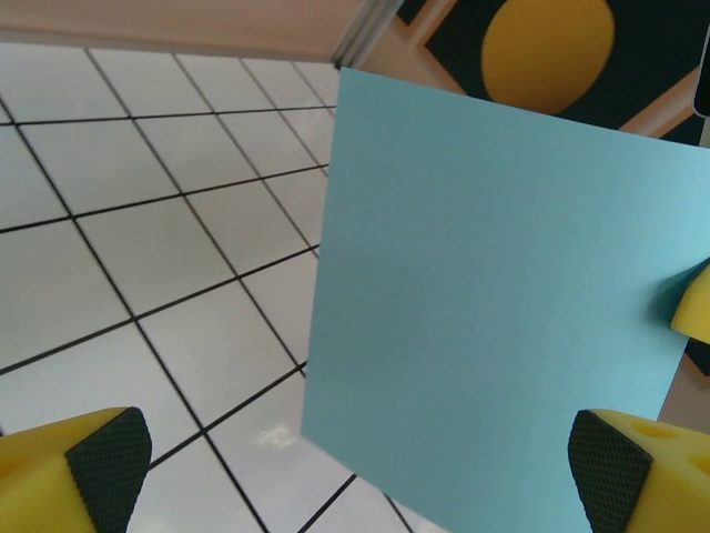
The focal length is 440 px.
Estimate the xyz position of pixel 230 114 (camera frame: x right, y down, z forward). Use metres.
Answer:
(-0.148, -0.185, 0.527)

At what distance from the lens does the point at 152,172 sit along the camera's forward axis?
417mm

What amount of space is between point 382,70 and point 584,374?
0.745m

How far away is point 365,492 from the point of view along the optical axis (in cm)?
36.2

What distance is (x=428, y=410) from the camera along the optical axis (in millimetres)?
184

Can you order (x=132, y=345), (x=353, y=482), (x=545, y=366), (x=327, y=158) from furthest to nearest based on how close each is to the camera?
(x=327, y=158), (x=353, y=482), (x=132, y=345), (x=545, y=366)

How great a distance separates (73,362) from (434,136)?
0.934 ft

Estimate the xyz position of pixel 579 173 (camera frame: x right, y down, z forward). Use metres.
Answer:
(0.070, -0.029, 0.134)

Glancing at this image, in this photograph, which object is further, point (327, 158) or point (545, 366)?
point (327, 158)

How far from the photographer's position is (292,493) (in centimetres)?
32.9

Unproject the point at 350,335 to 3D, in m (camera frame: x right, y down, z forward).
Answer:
(-0.001, 0.029, 0.191)

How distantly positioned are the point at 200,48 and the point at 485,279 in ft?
1.828

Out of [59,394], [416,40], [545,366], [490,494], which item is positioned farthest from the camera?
[416,40]

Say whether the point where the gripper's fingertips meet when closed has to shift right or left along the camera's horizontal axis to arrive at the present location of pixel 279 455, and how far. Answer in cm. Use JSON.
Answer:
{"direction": "left", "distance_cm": 5.9}

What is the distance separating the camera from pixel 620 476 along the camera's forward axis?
0.253 feet

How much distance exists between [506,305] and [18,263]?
0.331m

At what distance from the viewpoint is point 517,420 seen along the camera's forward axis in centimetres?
16.7

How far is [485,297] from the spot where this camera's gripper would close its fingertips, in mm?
82

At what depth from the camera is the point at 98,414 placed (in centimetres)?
8.7

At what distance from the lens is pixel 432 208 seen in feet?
0.507

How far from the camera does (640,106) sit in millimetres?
575

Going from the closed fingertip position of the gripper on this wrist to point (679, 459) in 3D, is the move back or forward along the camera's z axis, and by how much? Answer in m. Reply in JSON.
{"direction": "back", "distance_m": 0.026}

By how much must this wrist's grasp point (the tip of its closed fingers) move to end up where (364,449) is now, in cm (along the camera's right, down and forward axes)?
(0.4, 5.3, 11.8)

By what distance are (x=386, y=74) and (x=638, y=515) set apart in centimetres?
80.7

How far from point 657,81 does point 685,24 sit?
63 mm

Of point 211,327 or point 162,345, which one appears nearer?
point 162,345

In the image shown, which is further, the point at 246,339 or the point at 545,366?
the point at 246,339
